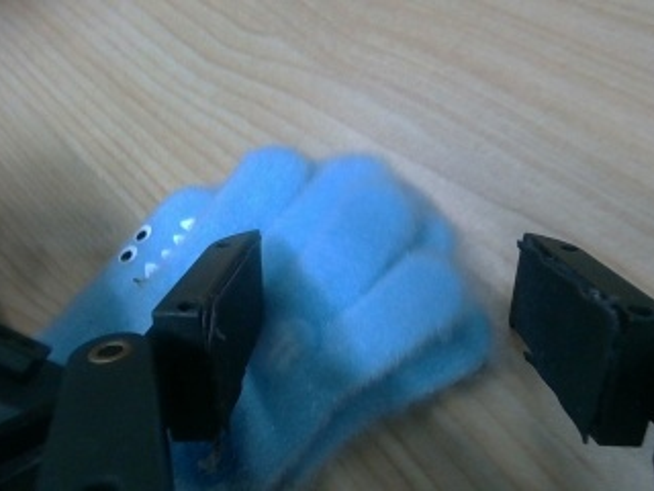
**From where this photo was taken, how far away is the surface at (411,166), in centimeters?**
13 cm

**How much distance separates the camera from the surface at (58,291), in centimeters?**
14 cm

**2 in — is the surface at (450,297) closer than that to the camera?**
Nope

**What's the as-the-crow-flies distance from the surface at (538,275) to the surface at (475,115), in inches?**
3 in

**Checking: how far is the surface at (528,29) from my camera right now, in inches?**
6 in

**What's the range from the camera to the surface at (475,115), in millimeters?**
131 mm

